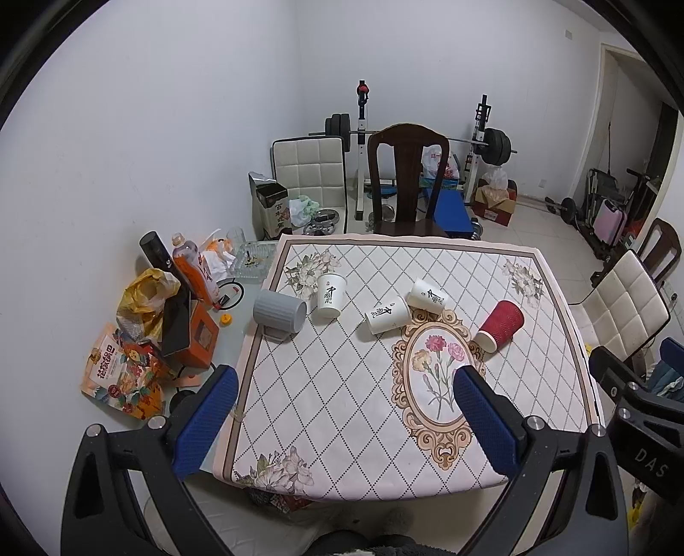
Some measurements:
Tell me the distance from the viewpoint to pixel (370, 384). 520 mm
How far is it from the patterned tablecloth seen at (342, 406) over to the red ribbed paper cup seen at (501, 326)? 388 mm
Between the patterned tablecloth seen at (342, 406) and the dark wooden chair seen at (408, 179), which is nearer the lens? the patterned tablecloth
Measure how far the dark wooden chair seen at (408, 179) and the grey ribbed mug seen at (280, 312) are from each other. 1048 mm
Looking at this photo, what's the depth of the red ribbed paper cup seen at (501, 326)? 510 mm
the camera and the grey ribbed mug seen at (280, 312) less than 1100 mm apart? yes
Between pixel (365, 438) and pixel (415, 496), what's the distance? 160 mm
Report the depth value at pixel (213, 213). 842 mm
